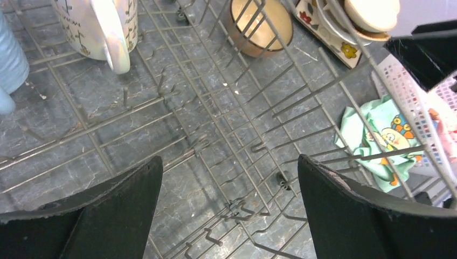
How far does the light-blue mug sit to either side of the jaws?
218 millimeters to the left

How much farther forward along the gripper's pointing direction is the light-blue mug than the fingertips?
118 millimeters

